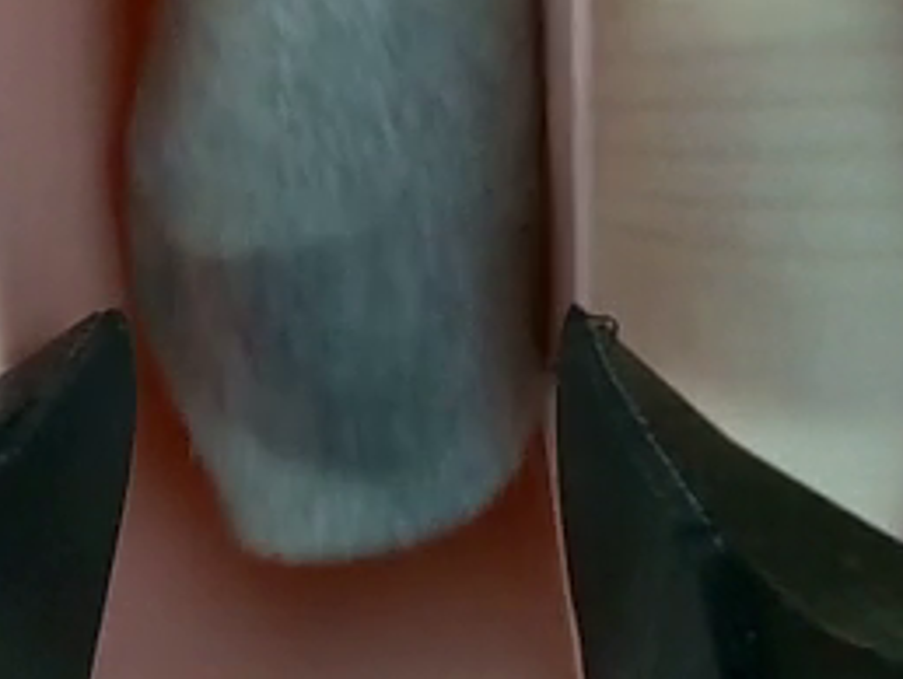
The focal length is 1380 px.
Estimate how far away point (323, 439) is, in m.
0.16
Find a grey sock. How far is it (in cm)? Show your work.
Pixel: (334, 138)
Edges: (131, 194), (537, 194)
Apparent size = 537 - 131 = 406 px
Actual size: about 4.9 cm
Distance = focal length * actual size / apparent size = 1380 * 4.9 / 406 = 16.7 cm
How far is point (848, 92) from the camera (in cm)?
16.8
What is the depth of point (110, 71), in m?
0.18
